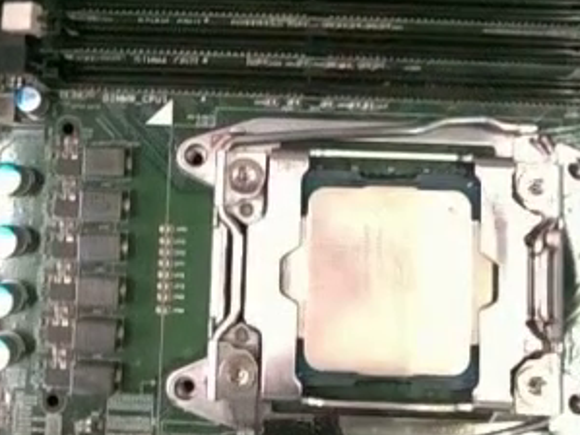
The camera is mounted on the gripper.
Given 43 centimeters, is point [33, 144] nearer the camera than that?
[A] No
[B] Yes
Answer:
[B]
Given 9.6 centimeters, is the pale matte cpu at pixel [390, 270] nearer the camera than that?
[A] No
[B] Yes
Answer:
[A]
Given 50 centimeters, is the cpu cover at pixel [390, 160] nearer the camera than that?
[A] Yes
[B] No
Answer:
[A]
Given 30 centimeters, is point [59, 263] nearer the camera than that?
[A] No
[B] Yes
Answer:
[B]
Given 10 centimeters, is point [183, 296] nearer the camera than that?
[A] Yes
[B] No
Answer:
[B]
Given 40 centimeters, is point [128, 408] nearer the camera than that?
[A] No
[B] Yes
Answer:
[B]
